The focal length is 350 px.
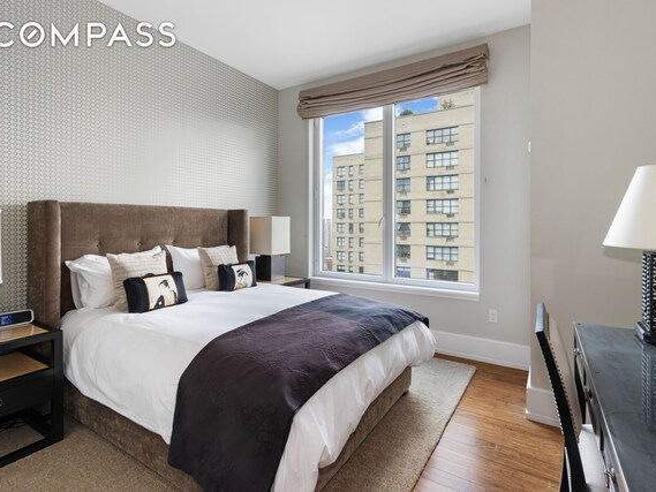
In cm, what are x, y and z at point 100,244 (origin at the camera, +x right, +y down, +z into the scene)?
(-161, -1, 255)

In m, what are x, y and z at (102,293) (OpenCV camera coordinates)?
(-1.45, 0.30, 2.31)

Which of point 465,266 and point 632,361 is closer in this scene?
point 632,361

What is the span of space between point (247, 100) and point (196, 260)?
1918 mm

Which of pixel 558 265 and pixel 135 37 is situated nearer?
pixel 558 265

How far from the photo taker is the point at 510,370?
288cm

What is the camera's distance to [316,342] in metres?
1.65

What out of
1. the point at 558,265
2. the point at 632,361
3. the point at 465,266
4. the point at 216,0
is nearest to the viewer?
the point at 632,361

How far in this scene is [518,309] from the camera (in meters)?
2.92

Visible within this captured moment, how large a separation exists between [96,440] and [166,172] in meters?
2.06

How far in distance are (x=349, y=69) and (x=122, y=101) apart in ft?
7.08

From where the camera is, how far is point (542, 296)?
207 centimetres

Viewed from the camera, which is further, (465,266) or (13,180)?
(465,266)

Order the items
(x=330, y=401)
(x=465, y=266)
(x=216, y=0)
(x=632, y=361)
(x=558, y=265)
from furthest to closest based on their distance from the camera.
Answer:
1. (x=465, y=266)
2. (x=216, y=0)
3. (x=558, y=265)
4. (x=330, y=401)
5. (x=632, y=361)

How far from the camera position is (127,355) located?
68.8 inches

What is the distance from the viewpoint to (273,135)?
4215 mm

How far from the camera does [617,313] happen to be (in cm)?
188

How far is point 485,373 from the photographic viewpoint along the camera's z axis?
2.83 meters

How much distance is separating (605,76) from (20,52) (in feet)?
11.3

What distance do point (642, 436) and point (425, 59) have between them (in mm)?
3327

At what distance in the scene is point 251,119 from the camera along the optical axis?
390cm

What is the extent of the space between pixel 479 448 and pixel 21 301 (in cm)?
288

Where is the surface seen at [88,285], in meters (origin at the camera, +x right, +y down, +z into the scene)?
(-1.55, 0.25, 2.32)
